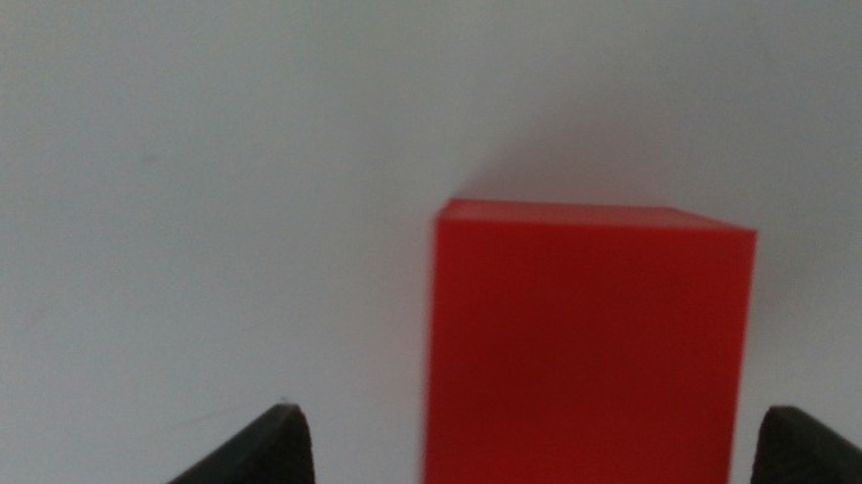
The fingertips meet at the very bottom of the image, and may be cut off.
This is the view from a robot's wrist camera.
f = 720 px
To point the jaws dead-on at the red cube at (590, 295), how much should they move horizontally and vertically in the gripper frame? (in centimeters) No need to be exact.
Answer:
right by 1 cm, up by 3 cm
